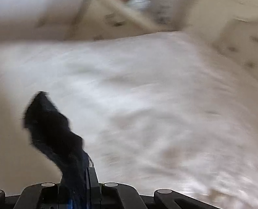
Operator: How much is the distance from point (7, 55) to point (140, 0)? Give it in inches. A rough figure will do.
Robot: As the crow flies, point (7, 55) to point (140, 0) is 51 in.
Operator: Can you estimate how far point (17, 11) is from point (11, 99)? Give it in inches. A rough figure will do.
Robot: Straight-line distance, point (11, 99) to point (17, 11): 40 in.
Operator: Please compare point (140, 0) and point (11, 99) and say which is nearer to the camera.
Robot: Point (140, 0) and point (11, 99) differ in depth, and the closer of them is point (11, 99).
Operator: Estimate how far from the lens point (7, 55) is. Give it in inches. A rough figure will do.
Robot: From where the picture was taken, point (7, 55) is about 14 in away.
